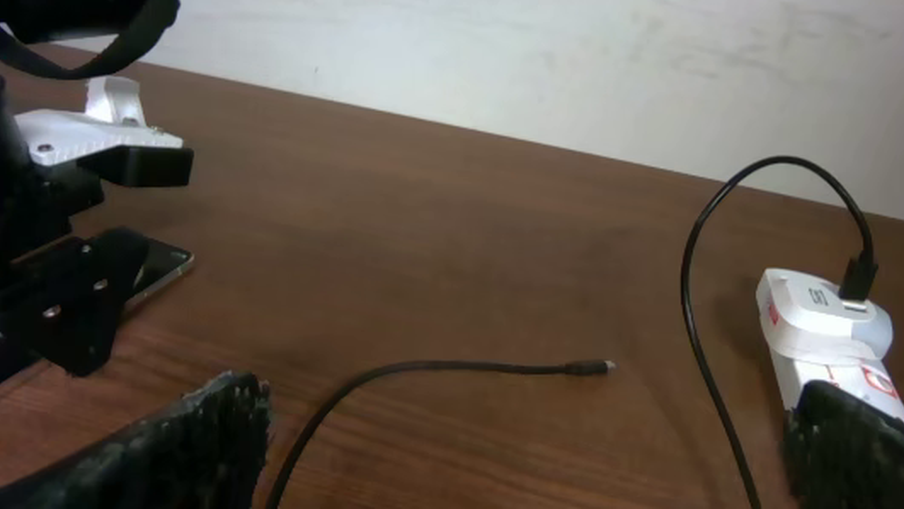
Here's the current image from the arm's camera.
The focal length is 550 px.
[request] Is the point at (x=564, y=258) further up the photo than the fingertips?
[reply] yes
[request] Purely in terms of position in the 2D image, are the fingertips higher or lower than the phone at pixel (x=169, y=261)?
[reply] lower
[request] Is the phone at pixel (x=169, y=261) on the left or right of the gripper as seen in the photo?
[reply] left
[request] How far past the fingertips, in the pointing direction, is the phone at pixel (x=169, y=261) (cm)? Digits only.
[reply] 24.0
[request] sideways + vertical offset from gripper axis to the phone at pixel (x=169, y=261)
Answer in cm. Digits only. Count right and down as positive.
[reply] (-24.2, 11.6)
